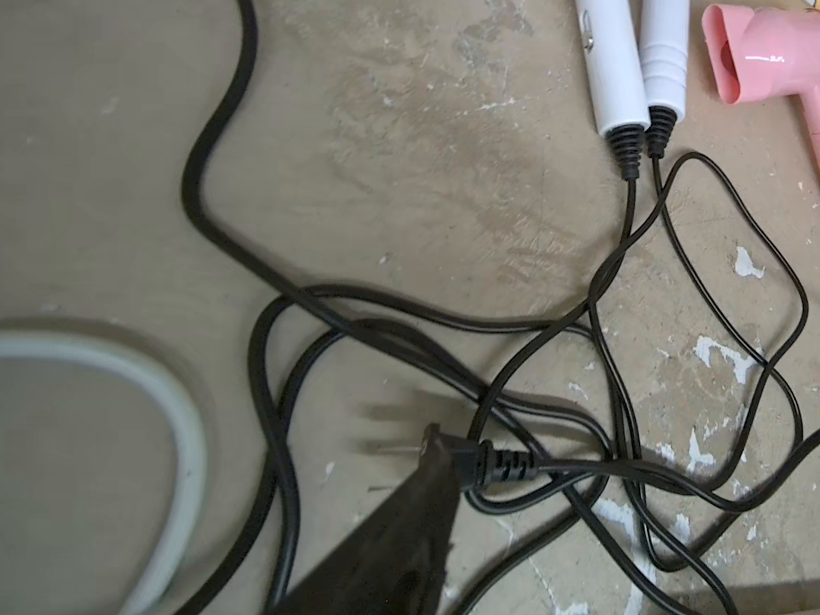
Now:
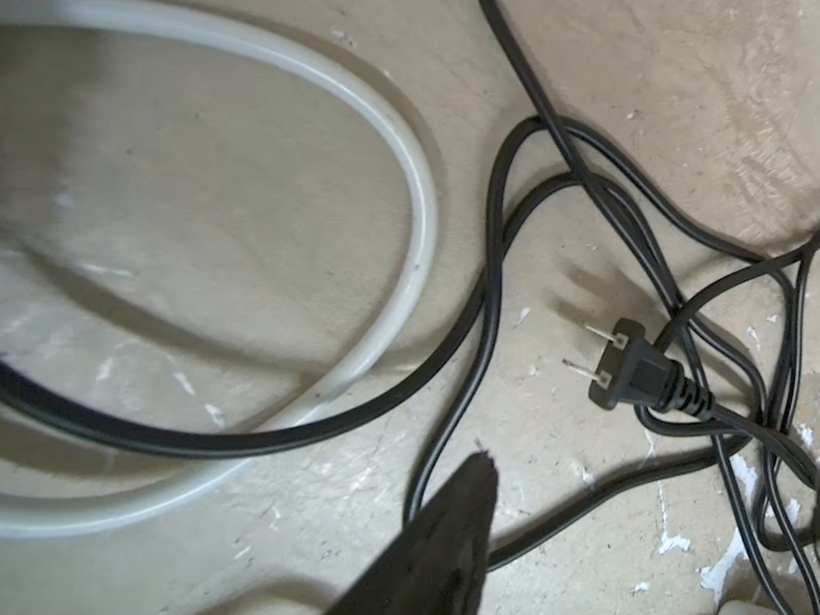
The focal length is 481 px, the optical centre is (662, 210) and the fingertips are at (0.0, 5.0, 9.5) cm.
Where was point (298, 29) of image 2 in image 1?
[6, 319]
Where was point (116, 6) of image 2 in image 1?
out of view
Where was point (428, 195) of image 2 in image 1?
[184, 408]
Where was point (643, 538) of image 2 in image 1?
out of view
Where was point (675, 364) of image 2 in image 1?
[485, 442]
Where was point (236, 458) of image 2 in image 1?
out of view
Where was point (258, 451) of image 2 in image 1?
out of view
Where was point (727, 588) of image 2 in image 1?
out of view
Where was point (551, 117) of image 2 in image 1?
[295, 292]
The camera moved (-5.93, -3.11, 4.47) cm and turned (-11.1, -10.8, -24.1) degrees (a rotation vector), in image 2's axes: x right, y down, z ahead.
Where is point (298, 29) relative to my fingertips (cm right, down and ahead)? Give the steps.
Match in image 1: (6, 319)
Lens distortion: small
Corrected for the turn = (6, 319) rotated by (11.1, 10.8, 24.1) degrees = (228, 3)
Disparity in x = 228 - 298 = -70 px
Pixels from centre = 228 - 662 = -434 px
Depth = (focal length * move right - pixels from centre * move ahead) / disparity = (481 * (-5.93) - (-434) * 4.47) / (-70) = (-2852.33 - (-1939.98)) / (-70) = -912.35 / (-70) = 13.0 cm
Right of the camera ≈ -9.9 cm
Down from the camera ≈ -4.6 cm
From the fingertips = (right, down, depth) - fingertips = (-9.9, -4.6, 13.0) - (0.0, 5.0, 9.5) = (-9.9, -9.6, 3.5) cm
Is that point where the fingertips would close? no
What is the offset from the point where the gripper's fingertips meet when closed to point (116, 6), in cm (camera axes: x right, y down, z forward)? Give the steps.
Match in image 1: out of view, so can't triangulate
Depth by eye ≈ 10.9 cm
Right of the camera ≈ -12.5 cm
Down from the camera ≈ -4.4 cm
From the fingertips = (right, down, depth) - fingertips = (-12.5, -4.4, 10.9) - (0.0, 5.0, 9.5) = (-12.5, -9.4, 1.4) cm
Is that point where the fingertips would close? no
